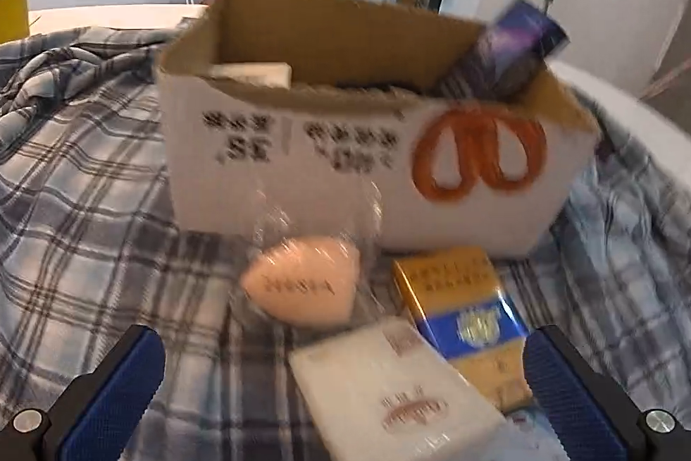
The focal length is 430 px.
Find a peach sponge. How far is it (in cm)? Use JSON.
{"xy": [301, 284], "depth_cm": 17.5}
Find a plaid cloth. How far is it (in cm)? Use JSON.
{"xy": [15, 177], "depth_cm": 23.1}
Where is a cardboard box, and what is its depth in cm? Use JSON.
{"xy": [368, 149], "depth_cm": 19.2}
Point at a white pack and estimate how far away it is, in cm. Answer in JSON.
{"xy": [403, 411], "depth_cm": 13.4}
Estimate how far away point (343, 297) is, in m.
0.18
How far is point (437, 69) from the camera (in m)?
0.30
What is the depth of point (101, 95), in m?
0.30
